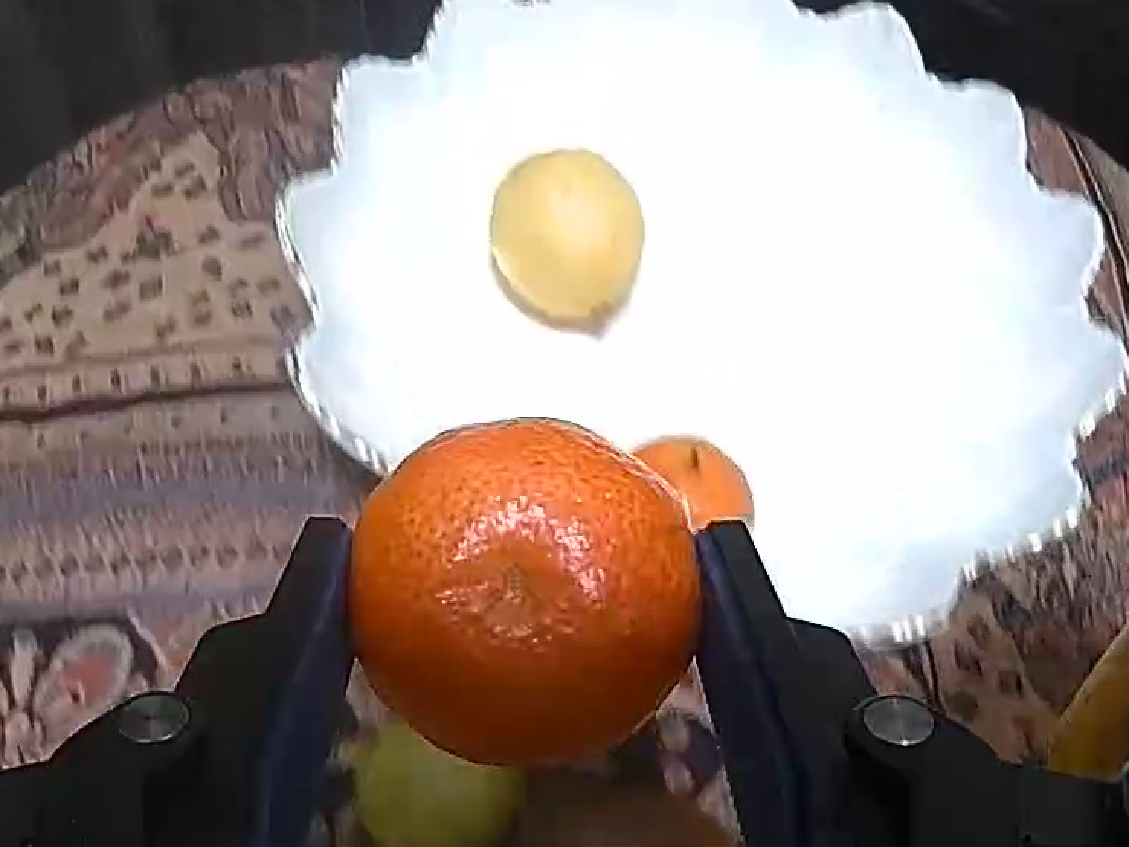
Operator: For a robot that picked up the white scalloped bowl at (859, 284), which way would it carry it to reach the lemon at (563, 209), left or right in the frame?
Robot: left
Operator: Image question: is the white scalloped bowl at (859, 284) up or down from the green fruit at (437, 808)?
Robot: up
Operator: Left or right: which way does the white scalloped bowl at (859, 284) travel to reach the green fruit at (437, 808) in this shot?
Robot: left
Operator: With the gripper camera view in mind, would the lemon be wider than 10 cm?
Robot: no
